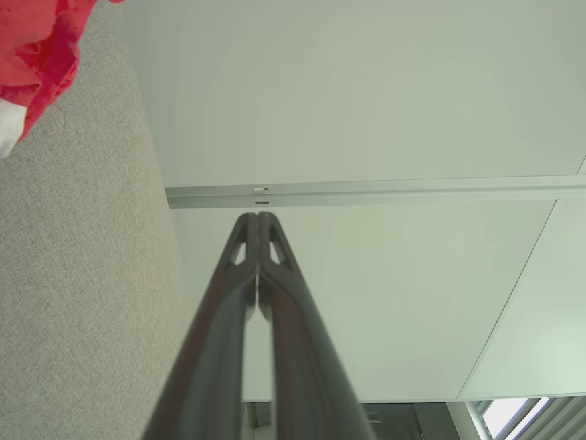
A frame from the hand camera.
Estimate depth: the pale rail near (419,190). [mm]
Looks like 810 millimeters.
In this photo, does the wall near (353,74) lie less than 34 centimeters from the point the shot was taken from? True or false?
false
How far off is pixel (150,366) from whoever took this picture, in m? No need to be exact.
Depth: 0.34 meters.
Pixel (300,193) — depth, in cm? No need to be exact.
81 centimeters, roughly.
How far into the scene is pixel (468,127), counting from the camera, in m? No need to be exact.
Approximately 0.72 meters.
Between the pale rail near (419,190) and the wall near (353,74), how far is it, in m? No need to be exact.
Around 0.32 meters, point to point.
